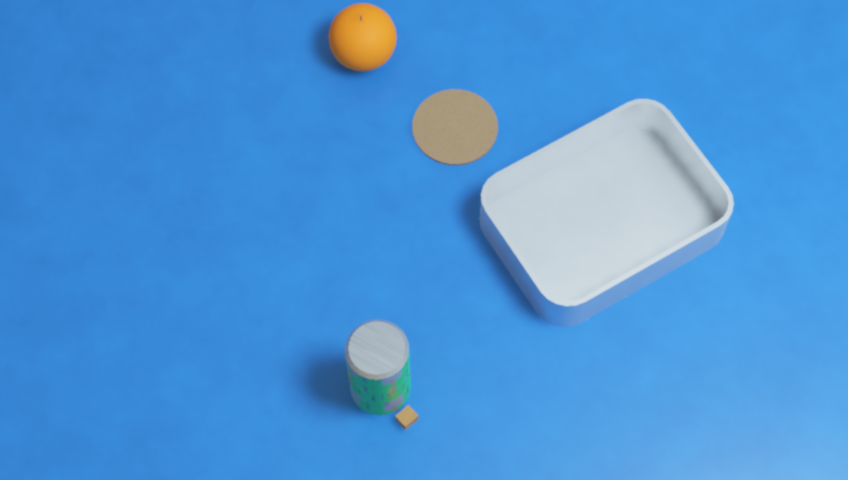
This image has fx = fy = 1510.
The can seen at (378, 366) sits 1.54 metres from the camera.
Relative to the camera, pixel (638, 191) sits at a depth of 1.76 metres.
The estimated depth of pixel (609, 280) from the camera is 1.71 metres.
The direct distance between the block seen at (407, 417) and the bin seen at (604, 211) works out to 0.34 metres.
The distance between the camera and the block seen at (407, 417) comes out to 1.63 metres.
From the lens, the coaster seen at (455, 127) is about 1.79 metres away.
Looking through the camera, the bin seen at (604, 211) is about 1.75 metres away.
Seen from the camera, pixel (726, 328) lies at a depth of 1.69 metres.
